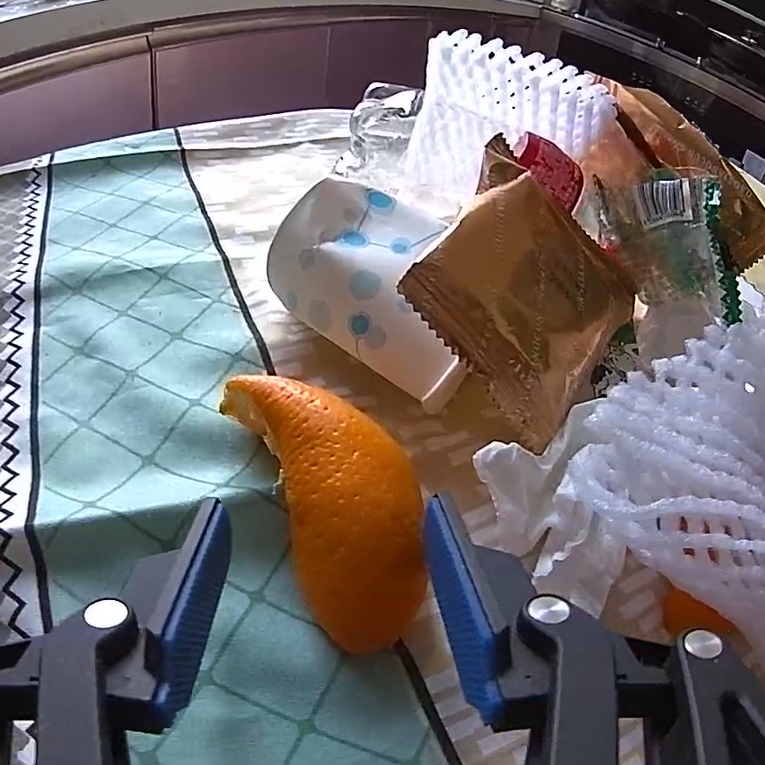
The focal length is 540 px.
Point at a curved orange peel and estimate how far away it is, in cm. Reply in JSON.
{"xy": [350, 517], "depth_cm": 12.1}
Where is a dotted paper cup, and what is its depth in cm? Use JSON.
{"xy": [364, 289], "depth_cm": 16.7}
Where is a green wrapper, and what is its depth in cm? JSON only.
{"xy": [680, 236], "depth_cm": 15.1}
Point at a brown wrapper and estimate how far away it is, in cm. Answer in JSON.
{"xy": [521, 305], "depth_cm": 14.7}
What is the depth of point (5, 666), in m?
0.066
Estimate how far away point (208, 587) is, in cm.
9.6
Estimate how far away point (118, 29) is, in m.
0.490
